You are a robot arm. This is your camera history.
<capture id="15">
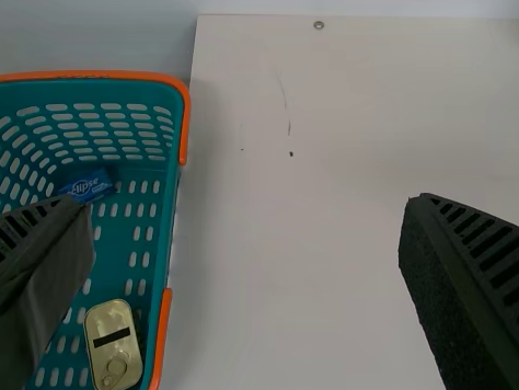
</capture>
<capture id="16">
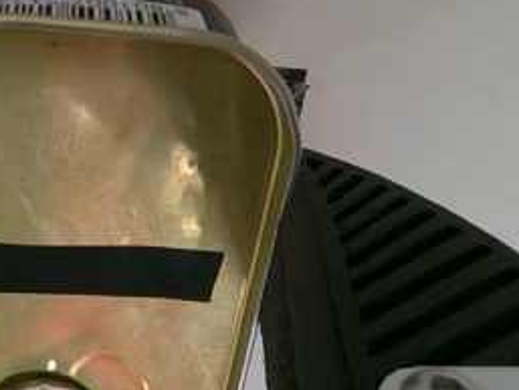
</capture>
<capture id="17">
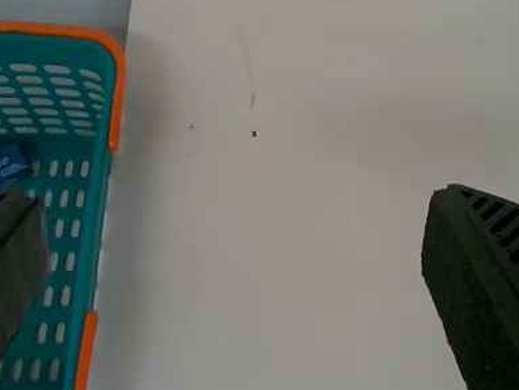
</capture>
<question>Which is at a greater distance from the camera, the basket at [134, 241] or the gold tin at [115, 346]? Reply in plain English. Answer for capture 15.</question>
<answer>Farther: the basket</answer>
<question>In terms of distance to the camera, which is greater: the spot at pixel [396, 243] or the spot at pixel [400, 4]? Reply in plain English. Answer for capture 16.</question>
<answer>The spot at pixel [400, 4] is farther.</answer>
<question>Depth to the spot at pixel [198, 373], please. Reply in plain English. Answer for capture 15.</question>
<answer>Roughly 40.8 centimetres from the viewpoint.</answer>
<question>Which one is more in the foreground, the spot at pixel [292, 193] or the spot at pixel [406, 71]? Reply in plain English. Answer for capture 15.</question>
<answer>Pretty sure it's the spot at pixel [292, 193].</answer>
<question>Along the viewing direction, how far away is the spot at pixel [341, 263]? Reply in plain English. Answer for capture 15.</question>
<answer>Maybe 44.7 centimetres.</answer>
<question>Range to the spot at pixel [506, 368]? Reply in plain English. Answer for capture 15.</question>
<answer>About 6.5 centimetres.</answer>
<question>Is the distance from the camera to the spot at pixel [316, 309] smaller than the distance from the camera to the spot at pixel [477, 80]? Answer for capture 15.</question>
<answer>Yep</answer>
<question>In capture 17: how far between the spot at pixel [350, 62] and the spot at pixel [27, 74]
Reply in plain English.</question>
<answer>Straight line: 32.2 centimetres.</answer>
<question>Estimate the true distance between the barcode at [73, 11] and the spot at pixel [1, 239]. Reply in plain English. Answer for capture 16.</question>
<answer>They're about 3.2 centimetres apart.</answer>
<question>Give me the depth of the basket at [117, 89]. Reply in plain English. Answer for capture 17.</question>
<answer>About 42.6 centimetres.</answer>
